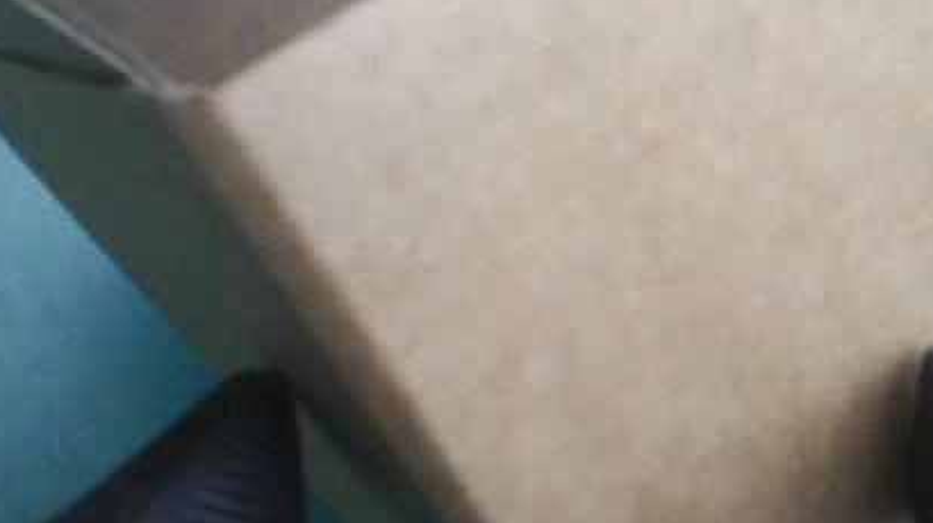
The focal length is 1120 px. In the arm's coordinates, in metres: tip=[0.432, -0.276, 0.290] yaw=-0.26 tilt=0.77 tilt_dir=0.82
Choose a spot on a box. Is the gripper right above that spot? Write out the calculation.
Box: at (576, 57)
Going straight down, the gripper lands at: (611, 438)
Offset right in the picture ≈ -0.017 m
Offset up in the picture ≈ 0.030 m
Picture right, in the arm's axes = (cos(yaw), sin(yaw)) = (cos(-0.26), sin(-0.26)) = (0.966, -0.257)
Picture up, in the arm's axes = (-sin(yaw), cos(yaw)) = (0.257, 0.966)
Move = offset right · picture right + offset up · picture up = -0.017 · (0.966, -0.257) + 0.030 · (0.257, 0.966) = (-0.009, 0.033) m
New position = tip + move = (0.432, -0.276) + (-0.009, 0.033) = (0.423, -0.243) m
Distance to move = √((-0.009)² + 0.033²) = 0.034 m
Lined up (within 0.02 m)? 0.034 ≥ 0.02, so no
